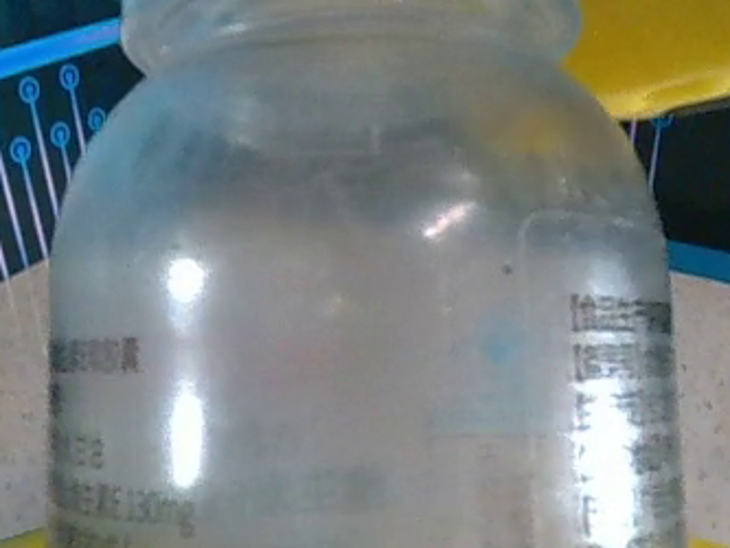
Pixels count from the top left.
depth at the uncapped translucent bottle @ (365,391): 51 millimetres
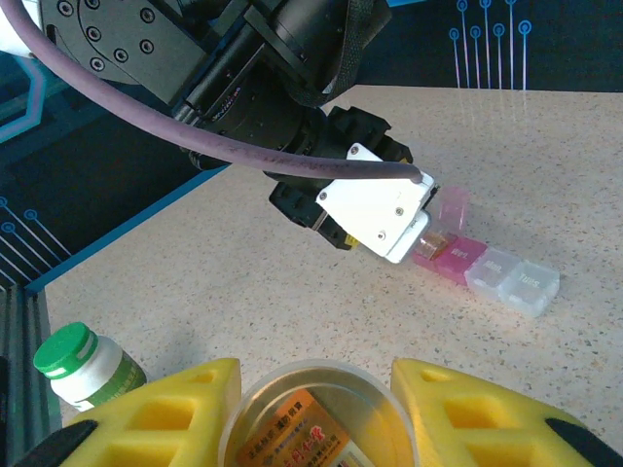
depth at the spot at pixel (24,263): 635 millimetres
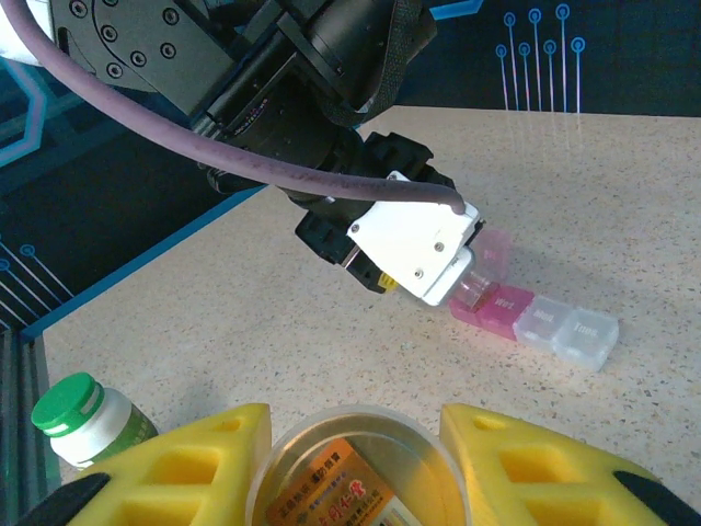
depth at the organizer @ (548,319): 300 millimetres
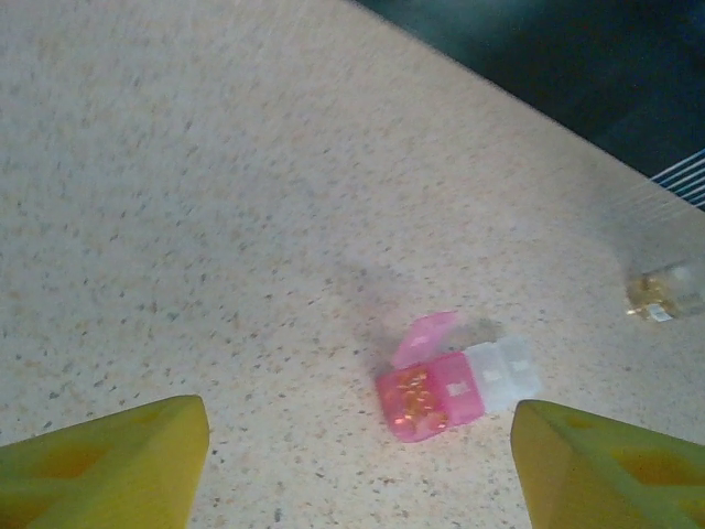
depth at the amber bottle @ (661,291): 403 millimetres
